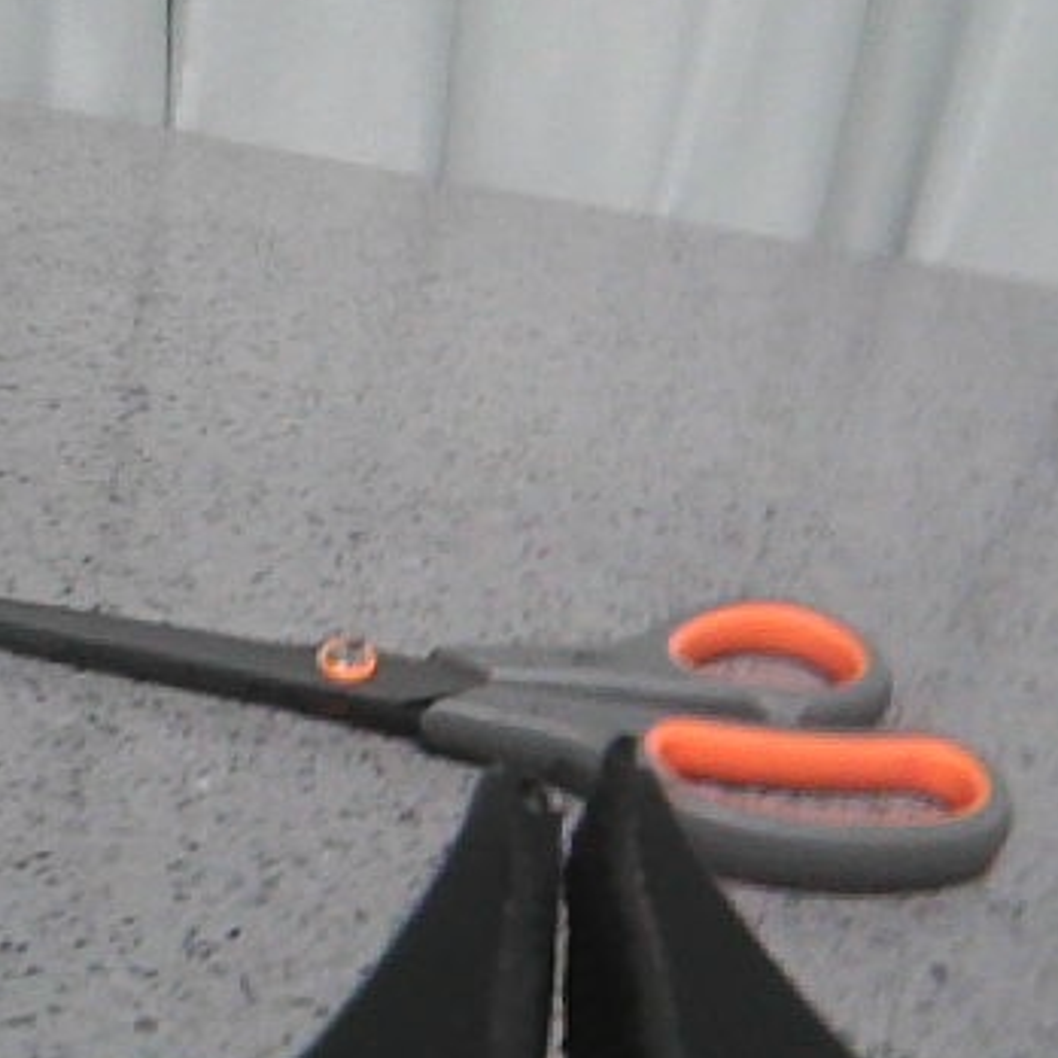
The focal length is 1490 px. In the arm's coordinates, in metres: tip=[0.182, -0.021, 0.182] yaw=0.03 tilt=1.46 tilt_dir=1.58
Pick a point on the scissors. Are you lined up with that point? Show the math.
Scissors: at (603, 706)
Going straight down, the gripper lands: below the picture
Gap right in the picture ≈ 0.023 m
Gap up in the picture ≈ 0.126 m
Picture right, in the arm's axes = (cos(yaw), sin(yaw)) = (cos(0.03), sin(0.03)) = (1.000, 0.030)
Picture up, in the arm's axes = (-sin(yaw), cos(yaw)) = (-0.030, 1.000)
Move = gap right × picture right + gap up × picture up = 0.023 × (1.000, 0.030) + 0.126 × (-0.030, 1.000) = (0.019, 0.127) m
New position = tip + move = (0.182, -0.021) + (0.019, 0.127) = (0.201, 0.106) m
Distance to move = √(0.019² + 0.127²) = 0.128 m
Lined up (within 0.02 m)? 0.128 ≥ 0.02, so no
